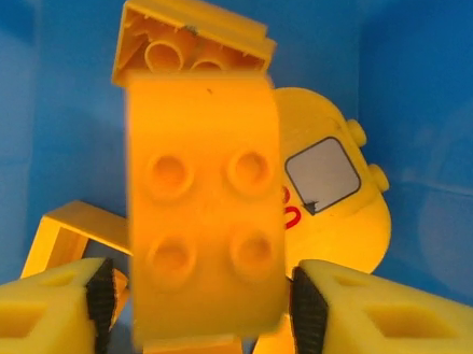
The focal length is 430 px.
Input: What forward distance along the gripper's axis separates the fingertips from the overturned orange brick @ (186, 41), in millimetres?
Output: 62 millimetres
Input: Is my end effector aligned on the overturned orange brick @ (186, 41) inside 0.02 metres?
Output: no
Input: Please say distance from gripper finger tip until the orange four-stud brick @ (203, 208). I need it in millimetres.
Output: 24 millimetres
